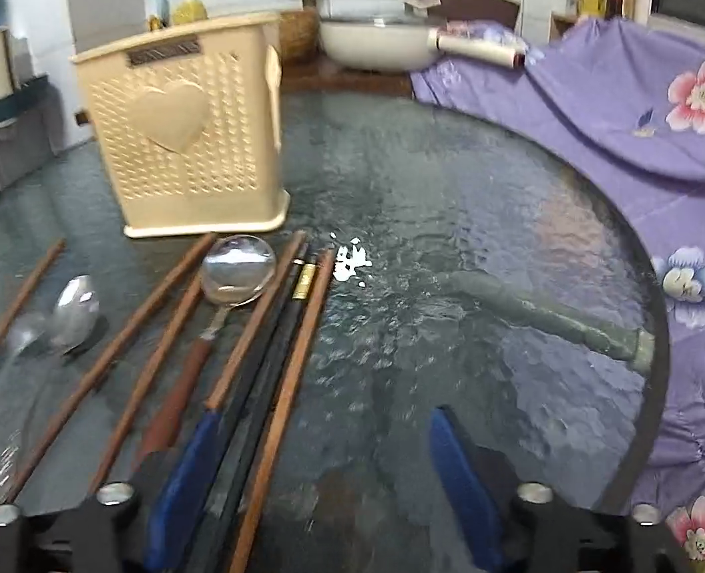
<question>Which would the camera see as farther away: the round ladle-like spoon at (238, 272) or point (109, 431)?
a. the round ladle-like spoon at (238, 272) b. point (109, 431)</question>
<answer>a</answer>
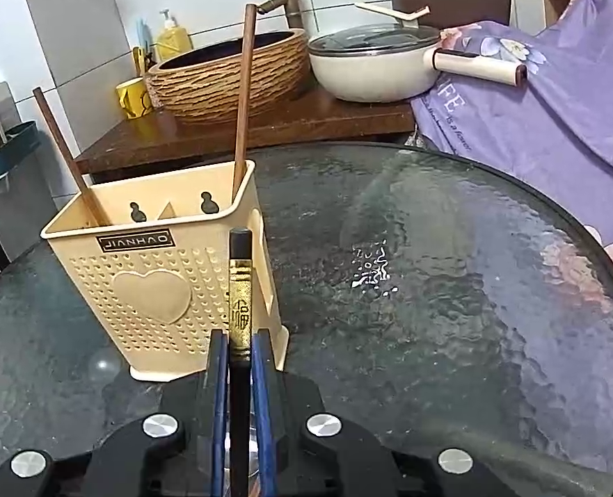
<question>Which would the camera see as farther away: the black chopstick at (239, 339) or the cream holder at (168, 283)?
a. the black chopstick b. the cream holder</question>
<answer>b</answer>
